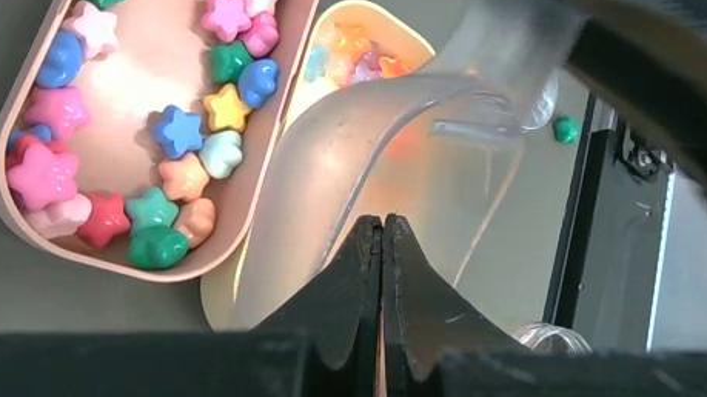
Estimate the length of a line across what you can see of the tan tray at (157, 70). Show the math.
Actual span ≈ 10.3 cm
Opposite edges: (49, 10), (283, 118)
Apparent span = sqrt((283 - 49)^2 + (118 - 10)^2) = 258 px
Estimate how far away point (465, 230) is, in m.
0.159
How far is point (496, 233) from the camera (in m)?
0.440
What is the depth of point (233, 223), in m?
0.266
